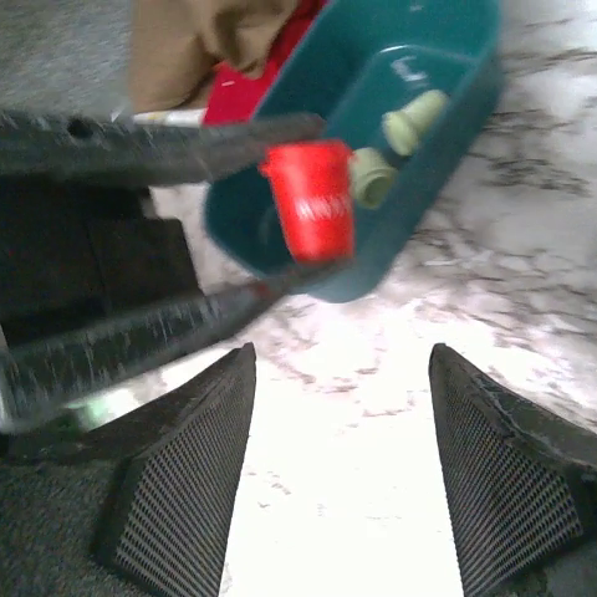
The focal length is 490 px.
After a 6 inches push forward along its pointing axis, is the end effector still shy of the dark teal storage basket at <370, 55>? (Y/N) Answer: Y
So is the dark teal storage basket at <370, 55> left of the fingers, or right of them? Answer in a sentence. Answer: To reach the dark teal storage basket at <370, 55>, the hand has to go right.
